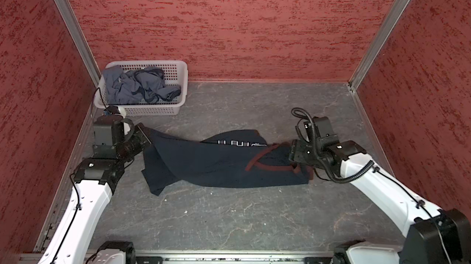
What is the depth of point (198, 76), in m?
1.260
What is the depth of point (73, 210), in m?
0.474
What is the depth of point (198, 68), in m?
1.205
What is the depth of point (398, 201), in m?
0.466
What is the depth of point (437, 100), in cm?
81.9
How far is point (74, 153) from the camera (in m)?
1.046
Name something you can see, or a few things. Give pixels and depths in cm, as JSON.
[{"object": "grey-blue tank top in basket", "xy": [121, 85], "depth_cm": 110.8}, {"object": "white plastic laundry basket", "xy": [175, 72], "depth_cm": 120.4}]
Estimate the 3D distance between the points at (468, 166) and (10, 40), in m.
1.286
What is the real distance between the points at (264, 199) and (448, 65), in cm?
68.3
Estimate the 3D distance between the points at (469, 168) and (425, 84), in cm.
28.3
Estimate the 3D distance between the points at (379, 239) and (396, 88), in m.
0.541
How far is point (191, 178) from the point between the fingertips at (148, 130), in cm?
23.9
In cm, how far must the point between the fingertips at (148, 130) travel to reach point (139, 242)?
33.7
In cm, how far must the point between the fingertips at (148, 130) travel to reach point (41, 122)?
36.7
